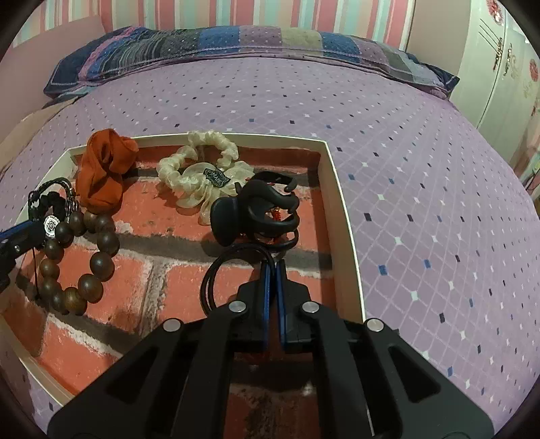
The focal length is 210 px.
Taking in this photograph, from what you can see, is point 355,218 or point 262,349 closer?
point 262,349

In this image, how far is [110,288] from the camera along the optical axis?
113 millimetres

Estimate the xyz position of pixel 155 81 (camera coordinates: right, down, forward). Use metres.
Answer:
(-0.323, -0.378, 0.439)

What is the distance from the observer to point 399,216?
0.174 metres

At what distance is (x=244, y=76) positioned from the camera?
0.414 m

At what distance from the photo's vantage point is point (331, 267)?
13.8 cm

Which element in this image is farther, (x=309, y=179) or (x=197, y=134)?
(x=309, y=179)

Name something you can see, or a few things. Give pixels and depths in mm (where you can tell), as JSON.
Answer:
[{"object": "white wardrobe", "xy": [500, 68]}, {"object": "tray", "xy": [341, 209], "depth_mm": 132}]

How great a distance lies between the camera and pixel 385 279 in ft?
0.441

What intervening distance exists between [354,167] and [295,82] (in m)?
0.312

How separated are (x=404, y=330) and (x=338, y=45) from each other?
942 mm

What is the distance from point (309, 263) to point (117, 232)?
6.19 inches

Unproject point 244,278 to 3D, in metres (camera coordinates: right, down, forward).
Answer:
(-0.016, 0.041, 0.130)

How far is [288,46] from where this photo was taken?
60.7cm

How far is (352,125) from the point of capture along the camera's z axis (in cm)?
28.0

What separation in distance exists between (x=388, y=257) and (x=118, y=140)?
247mm

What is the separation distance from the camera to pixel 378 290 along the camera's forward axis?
12.9cm

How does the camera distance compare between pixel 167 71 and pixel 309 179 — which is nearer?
pixel 309 179
